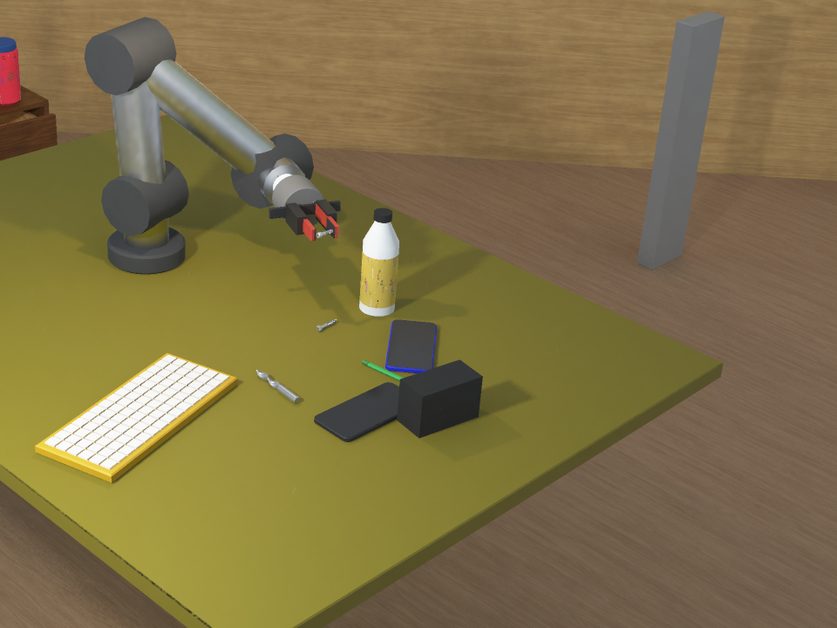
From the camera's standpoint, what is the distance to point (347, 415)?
210.9cm

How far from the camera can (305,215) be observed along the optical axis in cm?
232.3

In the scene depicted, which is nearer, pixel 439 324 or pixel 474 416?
pixel 474 416

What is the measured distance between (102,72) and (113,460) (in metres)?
0.69

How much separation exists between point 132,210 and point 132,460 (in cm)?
58.4

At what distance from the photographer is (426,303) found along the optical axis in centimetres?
244.0

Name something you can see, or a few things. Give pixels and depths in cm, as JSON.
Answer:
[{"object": "block", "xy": [438, 398], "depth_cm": 207.4}, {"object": "phone", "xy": [411, 346], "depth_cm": 229.6}]

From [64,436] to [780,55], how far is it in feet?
12.13

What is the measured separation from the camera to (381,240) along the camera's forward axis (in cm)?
233.1

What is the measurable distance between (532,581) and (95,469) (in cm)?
146.4

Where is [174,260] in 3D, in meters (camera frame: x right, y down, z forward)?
(-0.417, -0.092, 2.475)

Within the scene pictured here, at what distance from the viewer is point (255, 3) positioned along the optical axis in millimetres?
4958

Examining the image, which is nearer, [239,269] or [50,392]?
[50,392]

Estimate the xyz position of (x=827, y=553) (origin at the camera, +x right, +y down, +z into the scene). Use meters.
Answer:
(0.947, 0.553, 3.344)

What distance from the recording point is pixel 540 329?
7.850ft

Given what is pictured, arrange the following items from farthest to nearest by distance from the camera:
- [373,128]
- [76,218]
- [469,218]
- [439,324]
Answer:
[373,128] → [469,218] → [76,218] → [439,324]

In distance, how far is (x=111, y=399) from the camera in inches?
82.16

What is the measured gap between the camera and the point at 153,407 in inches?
81.74
